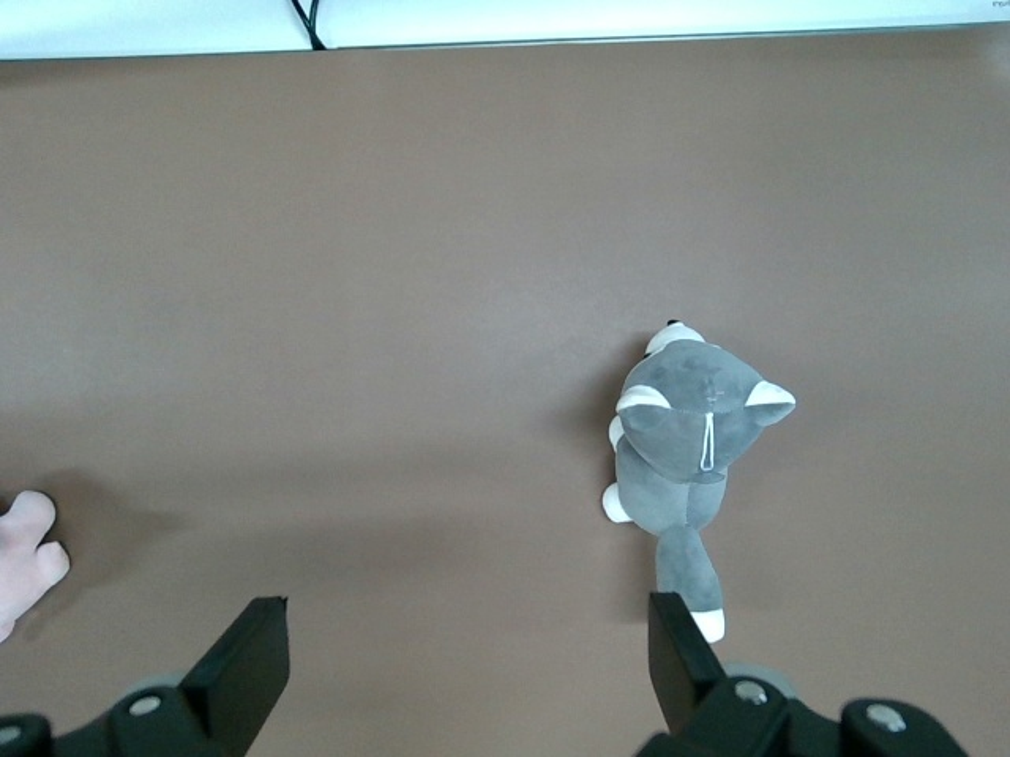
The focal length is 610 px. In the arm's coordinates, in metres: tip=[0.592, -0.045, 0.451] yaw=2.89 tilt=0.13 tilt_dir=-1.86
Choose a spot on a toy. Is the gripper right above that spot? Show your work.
Toy: at (696, 406)
Where the gripper would land: (492, 444)
Offset right in the picture: about 0.161 m
Offset up in the picture: about 0.041 m
Picture right, in the arm's axes = (cos(yaw), sin(yaw)) = (cos(2.89), sin(2.89)) = (-0.969, 0.249)
Picture up, in the arm's axes = (-sin(yaw), cos(yaw)) = (-0.249, -0.969)
Move = offset right * picture right + offset up * picture up = 0.161 * (-0.969, 0.249) + 0.041 * (-0.249, -0.969) = (-0.166, 0.000) m
Goal = tip + move = (0.592, -0.045) + (-0.166, 0.000) = (0.426, -0.045) m
Length of the move = sqrt((-0.166)^2 + 0.000^2) = 0.166 m
Lined up (within 0.02 m)? 0.166 >= 0.02, so no
